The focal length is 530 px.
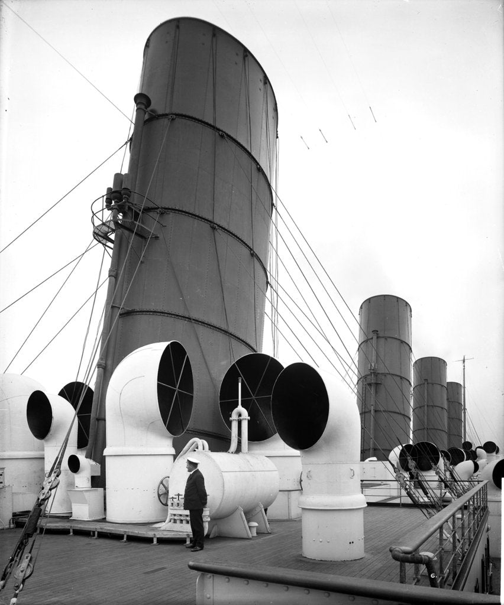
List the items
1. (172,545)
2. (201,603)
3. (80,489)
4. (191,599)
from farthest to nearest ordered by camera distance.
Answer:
(80,489) → (172,545) → (191,599) → (201,603)

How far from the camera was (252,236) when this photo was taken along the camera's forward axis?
15.6 metres

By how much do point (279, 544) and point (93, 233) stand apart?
28.9 feet

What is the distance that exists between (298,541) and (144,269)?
7.38 metres

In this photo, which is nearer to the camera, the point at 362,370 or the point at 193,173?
the point at 193,173

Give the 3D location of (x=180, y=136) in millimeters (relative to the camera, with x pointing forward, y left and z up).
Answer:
(14484, 1956, 4531)

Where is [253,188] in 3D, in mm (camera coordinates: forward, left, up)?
(15992, -44, 3439)

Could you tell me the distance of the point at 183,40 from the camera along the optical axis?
15414 mm

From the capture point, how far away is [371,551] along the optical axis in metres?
7.69

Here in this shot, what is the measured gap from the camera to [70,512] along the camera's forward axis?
11047 mm

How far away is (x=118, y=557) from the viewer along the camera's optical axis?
23.8 ft

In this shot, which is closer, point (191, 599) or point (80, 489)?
point (191, 599)

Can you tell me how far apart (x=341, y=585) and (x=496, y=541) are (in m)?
13.9

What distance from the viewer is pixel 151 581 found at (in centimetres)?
591

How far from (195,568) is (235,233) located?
1168cm

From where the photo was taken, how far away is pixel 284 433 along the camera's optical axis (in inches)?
307

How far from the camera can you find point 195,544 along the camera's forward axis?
773 cm

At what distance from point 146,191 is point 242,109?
424 cm

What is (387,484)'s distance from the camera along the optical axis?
21.6m

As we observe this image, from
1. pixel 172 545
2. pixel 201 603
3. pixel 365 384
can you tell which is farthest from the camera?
pixel 365 384

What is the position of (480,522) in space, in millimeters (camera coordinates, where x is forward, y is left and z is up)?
(10016, -4290, -4146)

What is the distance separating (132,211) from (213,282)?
2.70 meters

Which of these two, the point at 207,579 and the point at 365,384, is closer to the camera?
the point at 207,579
